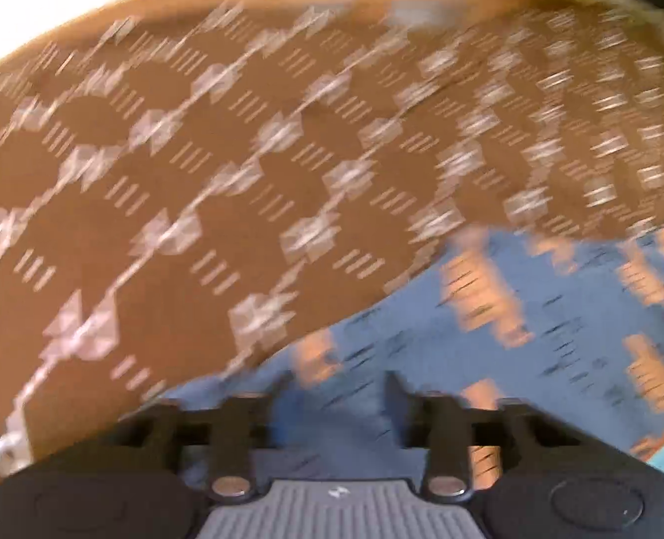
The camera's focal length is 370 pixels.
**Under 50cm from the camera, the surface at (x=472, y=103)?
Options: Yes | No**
Yes

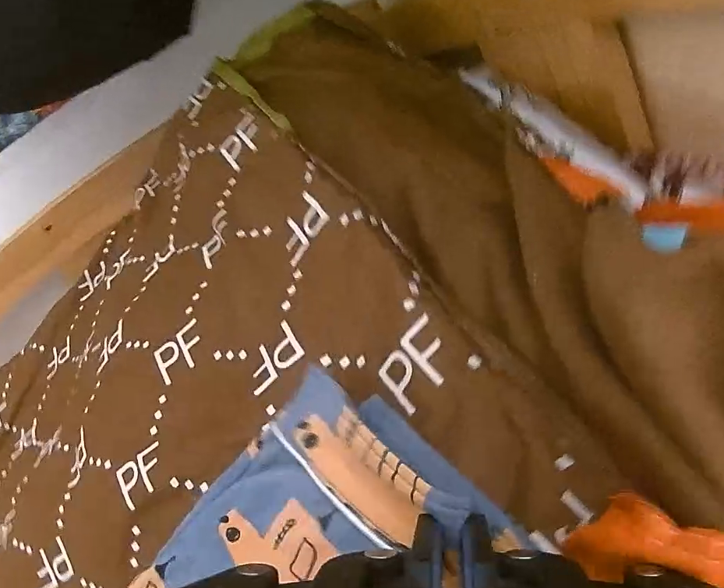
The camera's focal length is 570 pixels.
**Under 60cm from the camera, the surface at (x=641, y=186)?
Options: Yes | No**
Yes

